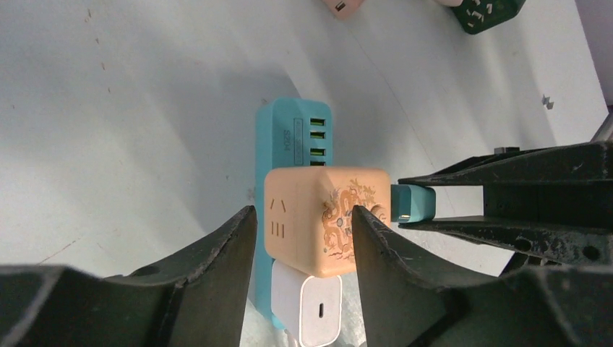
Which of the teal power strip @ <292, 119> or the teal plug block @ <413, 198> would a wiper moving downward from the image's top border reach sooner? the teal power strip
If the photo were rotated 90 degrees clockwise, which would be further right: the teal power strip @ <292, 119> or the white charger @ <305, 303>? the teal power strip
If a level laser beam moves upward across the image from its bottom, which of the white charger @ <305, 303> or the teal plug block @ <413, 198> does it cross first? the white charger
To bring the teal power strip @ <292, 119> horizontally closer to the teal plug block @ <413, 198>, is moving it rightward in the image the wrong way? no
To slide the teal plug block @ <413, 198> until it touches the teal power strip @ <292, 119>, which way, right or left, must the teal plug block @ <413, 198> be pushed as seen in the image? left
